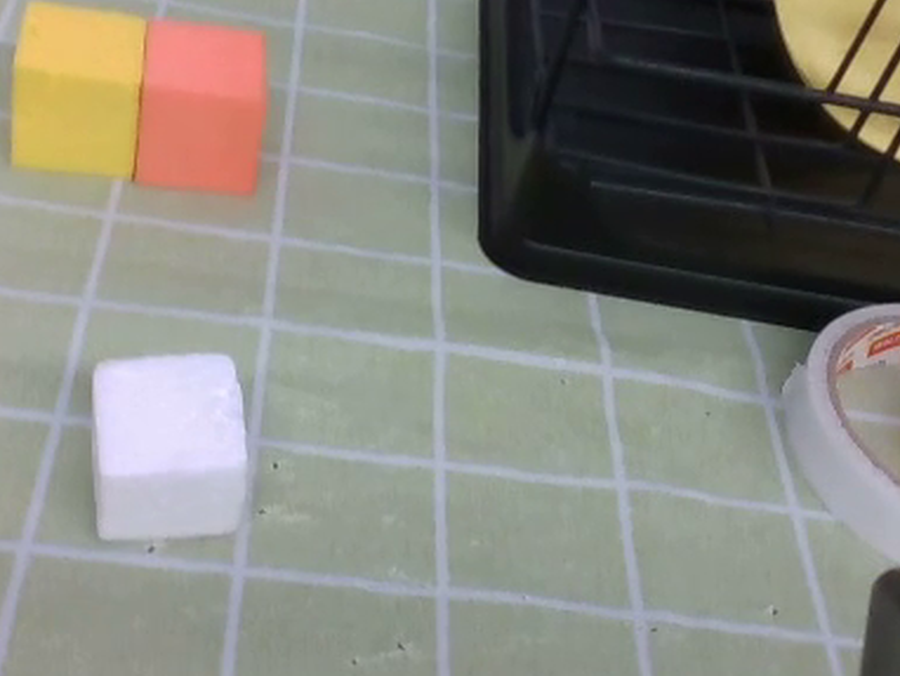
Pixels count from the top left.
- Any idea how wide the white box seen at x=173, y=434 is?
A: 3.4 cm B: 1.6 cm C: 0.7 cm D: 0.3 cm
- A
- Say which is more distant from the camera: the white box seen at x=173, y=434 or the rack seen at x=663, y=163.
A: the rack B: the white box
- A
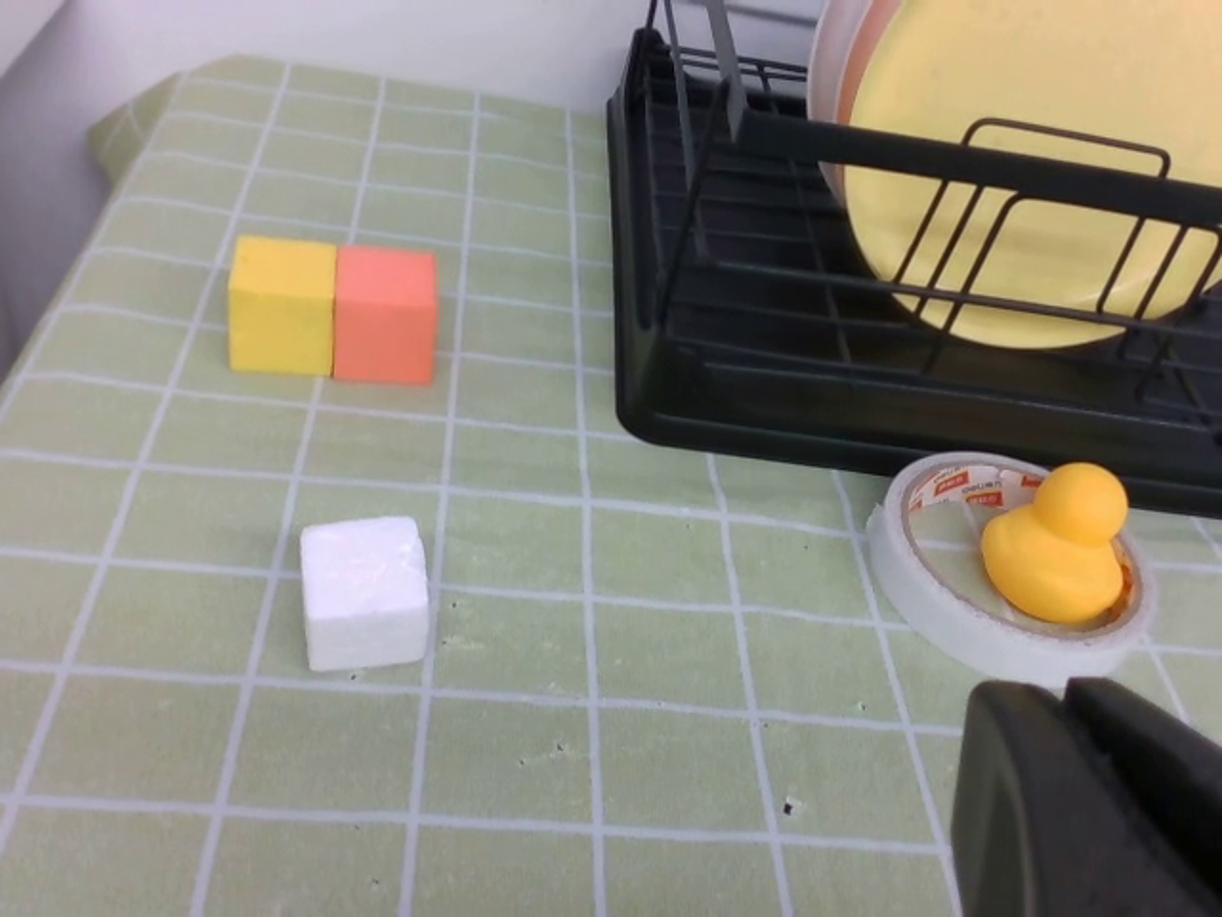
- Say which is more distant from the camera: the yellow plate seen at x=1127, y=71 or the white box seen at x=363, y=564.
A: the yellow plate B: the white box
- A
